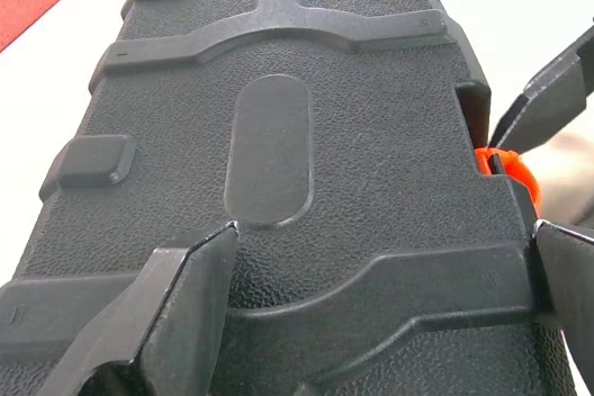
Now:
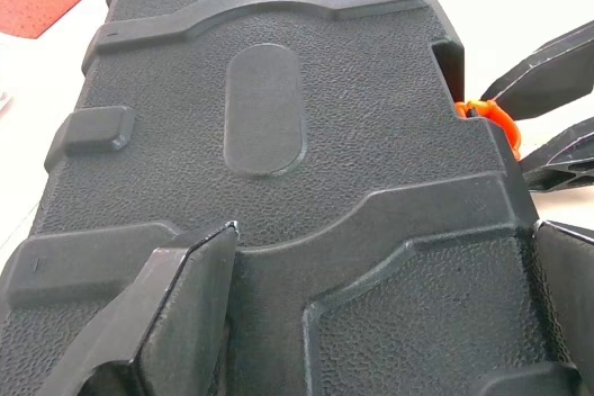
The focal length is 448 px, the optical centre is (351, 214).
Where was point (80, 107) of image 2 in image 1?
[81, 133]
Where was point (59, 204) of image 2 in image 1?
[47, 242]
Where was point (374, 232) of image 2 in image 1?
[378, 304]
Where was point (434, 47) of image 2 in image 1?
[458, 90]
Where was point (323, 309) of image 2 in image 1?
[315, 393]
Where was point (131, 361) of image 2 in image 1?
on the gripper
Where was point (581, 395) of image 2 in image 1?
out of view
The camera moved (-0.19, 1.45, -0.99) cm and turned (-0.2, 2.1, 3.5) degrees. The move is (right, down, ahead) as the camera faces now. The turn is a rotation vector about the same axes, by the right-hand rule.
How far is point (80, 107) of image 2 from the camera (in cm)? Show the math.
In image 1: (81, 133)
Lens distortion: small
With the camera's turn undone = (81, 133) rotated by (0.2, -2.1, -3.5) degrees = (53, 147)
Parallax in y = 147 - 107 = 40 px
Pixels from centre = 147 - 214 = -67 px
Depth = (focal length * move down - pixels from centre * move ahead) / parallax = (448 * 1.45 - (-67) * (-0.99)) / 40 = (649.6 - 66.33) / 40 = 583.27 / 40 = 14.6 cm
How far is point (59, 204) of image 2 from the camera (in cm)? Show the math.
In image 1: (47, 242)
Lens distortion: small
With the camera's turn undone = (47, 242) rotated by (0.2, -2.1, -3.5) degrees = (25, 261)
Parallax in y = 261 - 204 = 57 px
Pixels from centre = 261 - 214 = 47 px
Depth = (focal length * move down - pixels from centre * move ahead) / parallax = (448 * 1.45 - 47 * (-0.99)) / 57 = (649.6 - (-46.53)) / 57 = 696.13 / 57 = 12.2 cm
